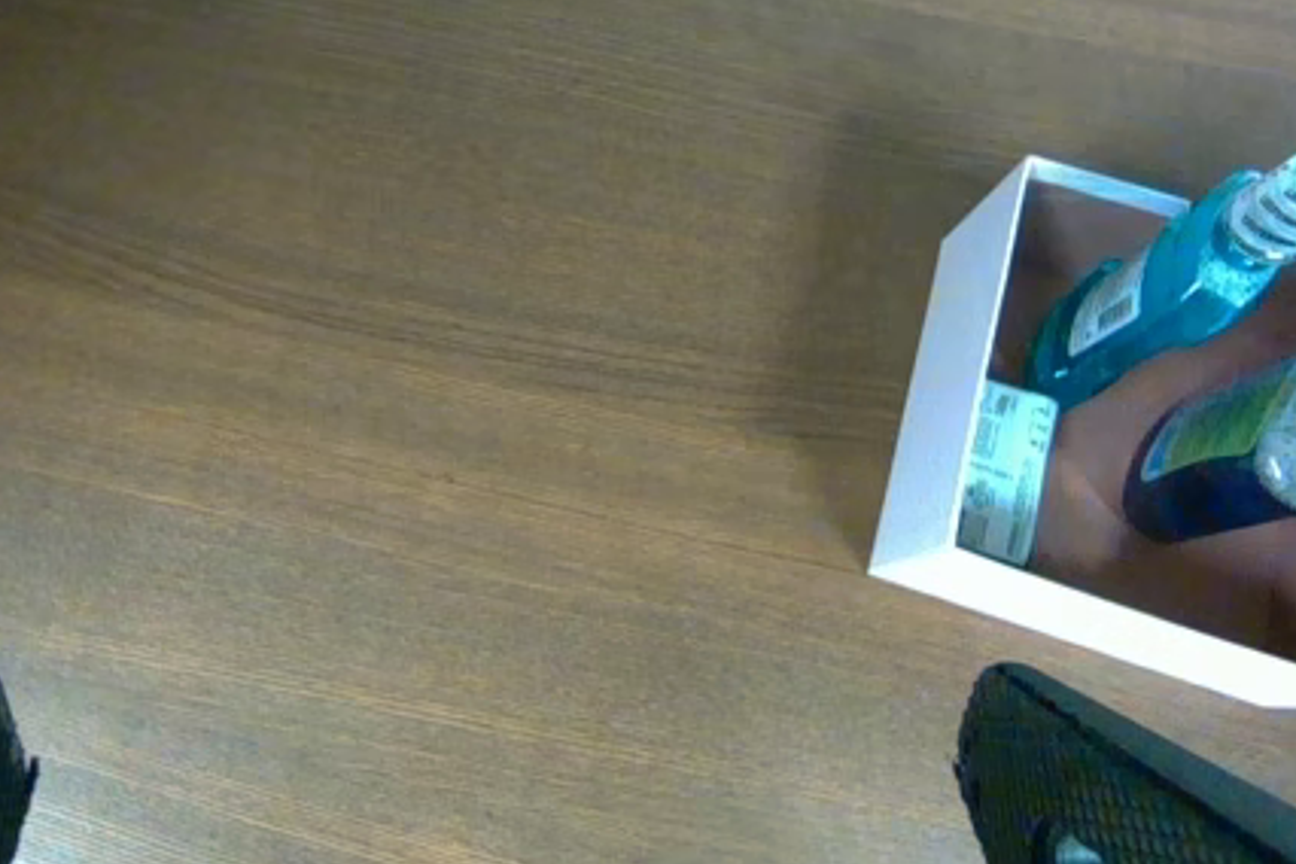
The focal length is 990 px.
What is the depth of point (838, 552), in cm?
48.5
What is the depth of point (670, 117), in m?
0.561
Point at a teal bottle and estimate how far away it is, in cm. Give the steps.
Pixel: (1154, 305)
Edge pixels: (1163, 230), (1228, 325)
Apparent size = sqrt((1228 - 1163)^2 + (325 - 230)^2) = 115 px
True size ≈ 4.6 cm
Depth = focal length * true size / apparent size = 990 * 4.6 / 115 = 39.6 cm
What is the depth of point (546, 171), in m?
0.550
